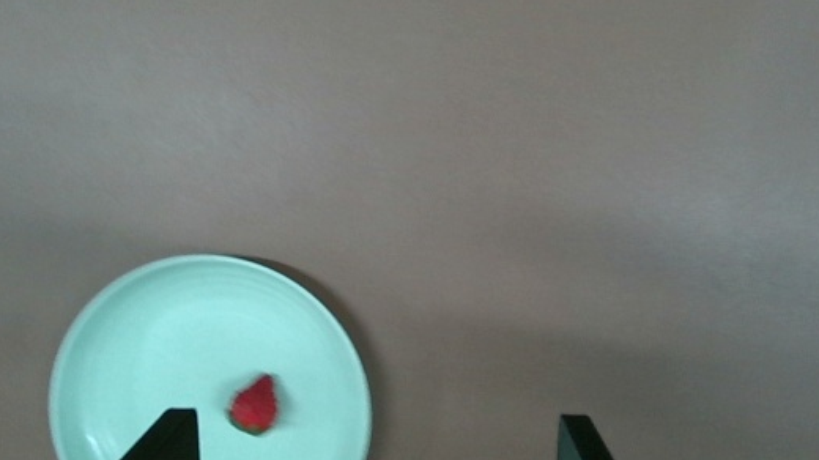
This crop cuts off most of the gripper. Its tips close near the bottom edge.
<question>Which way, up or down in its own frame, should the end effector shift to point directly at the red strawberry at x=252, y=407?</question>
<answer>Down.</answer>
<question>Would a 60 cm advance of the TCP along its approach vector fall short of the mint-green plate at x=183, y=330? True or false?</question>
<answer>False.</answer>
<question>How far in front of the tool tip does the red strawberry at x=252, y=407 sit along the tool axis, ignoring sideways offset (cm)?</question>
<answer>20.6 cm.</answer>
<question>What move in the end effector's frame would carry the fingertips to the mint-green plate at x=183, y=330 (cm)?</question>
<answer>Left 14.2 cm, down 3.1 cm, forward 22.9 cm.</answer>
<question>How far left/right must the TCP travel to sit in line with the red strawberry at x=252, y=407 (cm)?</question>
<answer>Left 9.2 cm.</answer>
